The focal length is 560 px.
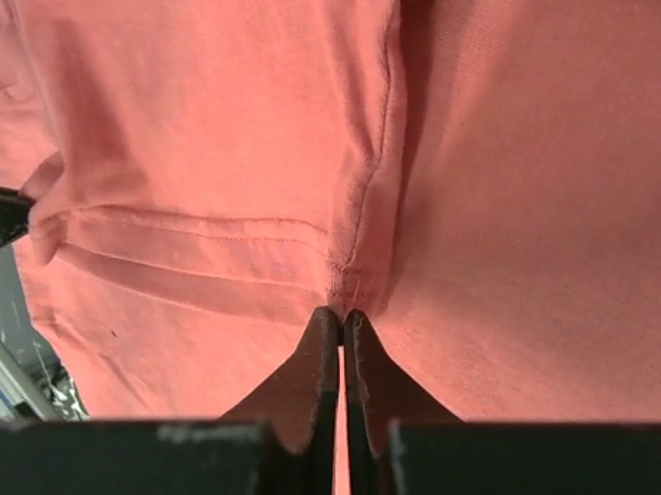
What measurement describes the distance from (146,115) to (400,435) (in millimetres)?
186

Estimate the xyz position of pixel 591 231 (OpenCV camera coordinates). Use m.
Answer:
(0.057, -0.003, 0.120)

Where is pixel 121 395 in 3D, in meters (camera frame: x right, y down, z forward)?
(-0.124, 0.088, 0.336)

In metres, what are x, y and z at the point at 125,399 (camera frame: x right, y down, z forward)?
(-0.121, 0.090, 0.335)

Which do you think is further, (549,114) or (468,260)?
(468,260)

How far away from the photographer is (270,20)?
0.145m

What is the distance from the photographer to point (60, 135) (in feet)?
0.700

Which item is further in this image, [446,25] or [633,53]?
[446,25]

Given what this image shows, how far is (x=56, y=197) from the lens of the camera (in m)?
0.220

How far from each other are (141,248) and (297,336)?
0.248 ft

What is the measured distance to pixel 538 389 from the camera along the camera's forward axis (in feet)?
0.471

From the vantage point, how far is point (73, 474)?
0.033m

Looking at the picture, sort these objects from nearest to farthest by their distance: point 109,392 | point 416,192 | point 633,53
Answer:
point 633,53
point 416,192
point 109,392

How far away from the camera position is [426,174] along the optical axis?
14.2cm

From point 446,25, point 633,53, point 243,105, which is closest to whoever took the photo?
point 633,53

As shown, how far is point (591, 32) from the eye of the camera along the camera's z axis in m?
0.106

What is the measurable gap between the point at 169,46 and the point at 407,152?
87 millimetres

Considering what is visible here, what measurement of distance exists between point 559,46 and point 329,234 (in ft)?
0.256

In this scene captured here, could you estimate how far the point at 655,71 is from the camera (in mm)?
101

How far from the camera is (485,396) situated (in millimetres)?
156

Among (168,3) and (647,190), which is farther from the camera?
(168,3)

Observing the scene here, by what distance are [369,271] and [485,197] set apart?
0.126 feet

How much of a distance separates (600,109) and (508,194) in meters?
0.028
